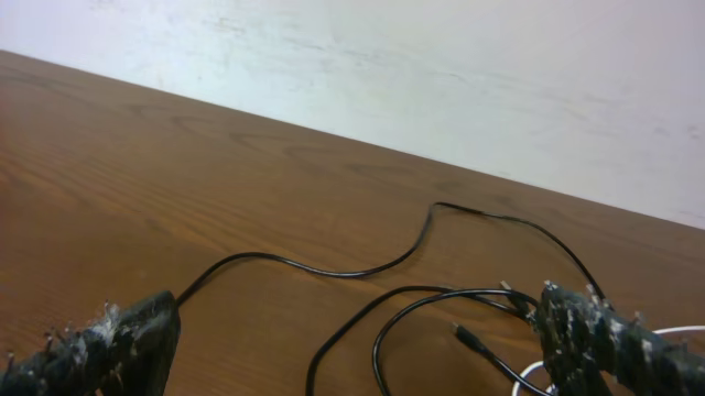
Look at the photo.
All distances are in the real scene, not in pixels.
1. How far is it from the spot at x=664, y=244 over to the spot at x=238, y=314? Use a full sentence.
A straight line from the spot at x=664, y=244 to the spot at x=238, y=314 would be 55.6 cm long.
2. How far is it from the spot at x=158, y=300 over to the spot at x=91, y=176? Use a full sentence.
A straight line from the spot at x=158, y=300 to the spot at x=91, y=176 would be 41.9 cm long.
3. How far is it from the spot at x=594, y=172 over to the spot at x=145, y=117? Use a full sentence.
A straight line from the spot at x=594, y=172 to the spot at x=145, y=117 would be 70.8 cm long.
